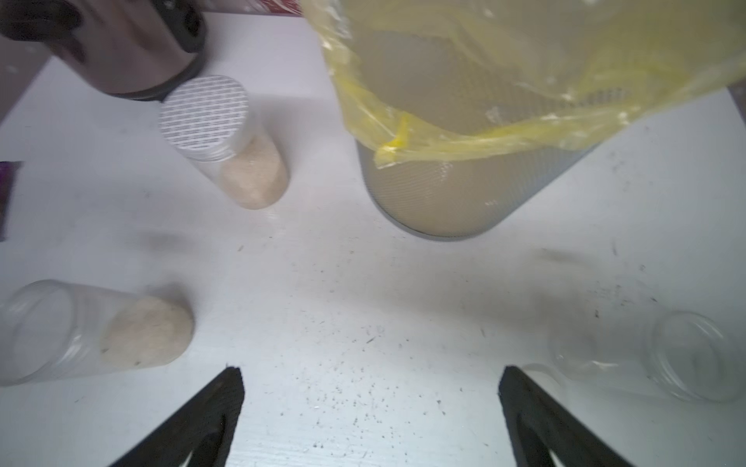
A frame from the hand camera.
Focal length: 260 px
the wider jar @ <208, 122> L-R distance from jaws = Left by 0.151 meters.
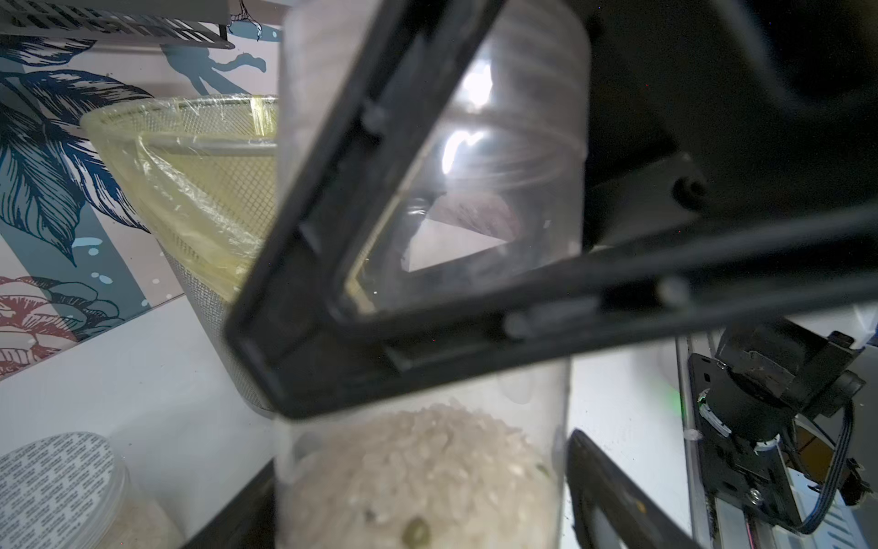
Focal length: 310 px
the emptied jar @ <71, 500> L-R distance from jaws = Left by 0.200 meters.
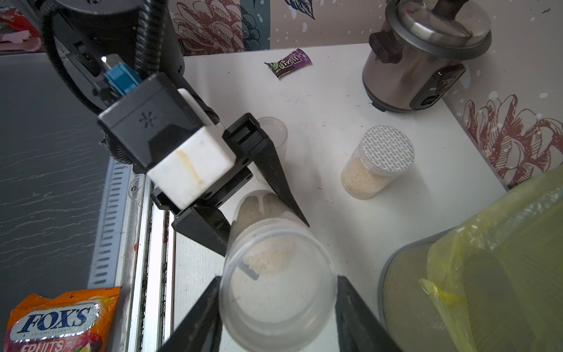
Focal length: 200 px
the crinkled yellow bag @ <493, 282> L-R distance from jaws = Right by 0.169 meters.
